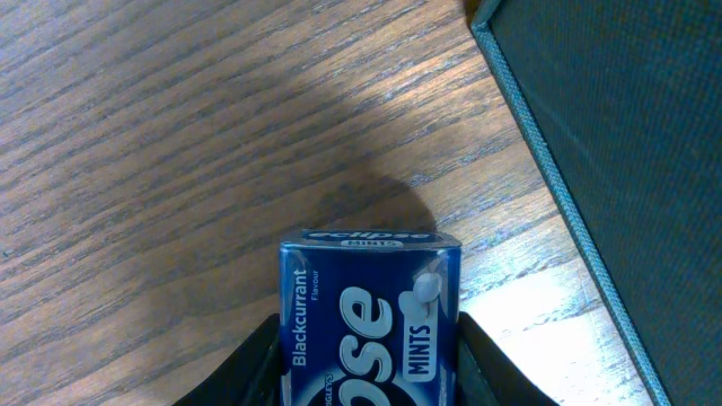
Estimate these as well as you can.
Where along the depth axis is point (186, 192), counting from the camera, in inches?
3.9 inches
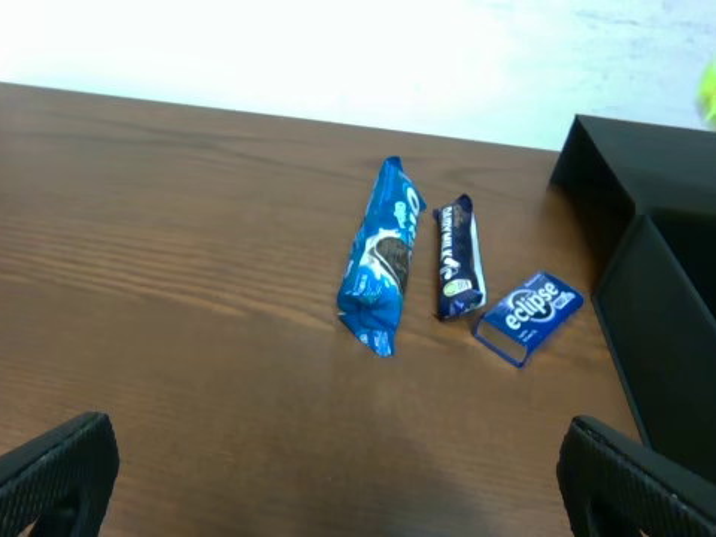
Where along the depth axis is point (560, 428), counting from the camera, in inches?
11.3 inches
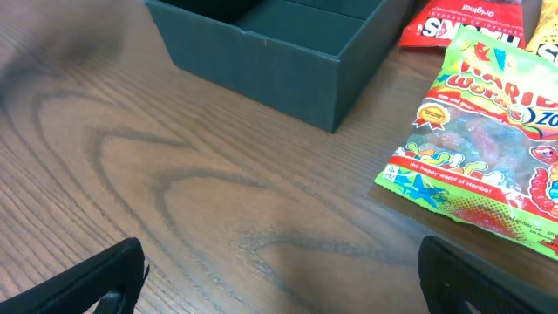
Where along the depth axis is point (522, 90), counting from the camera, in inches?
9.4 inches
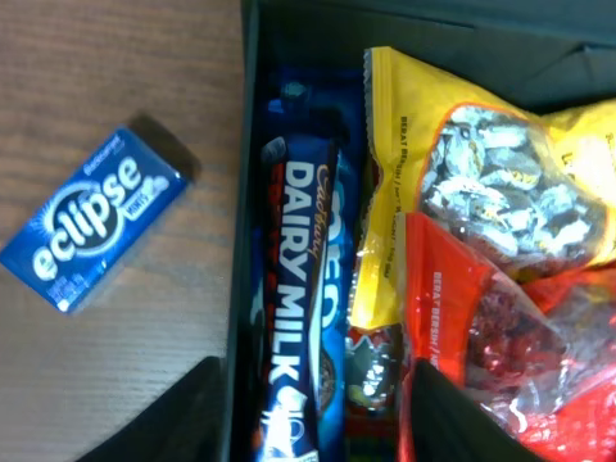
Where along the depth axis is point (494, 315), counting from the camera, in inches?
5.4 inches
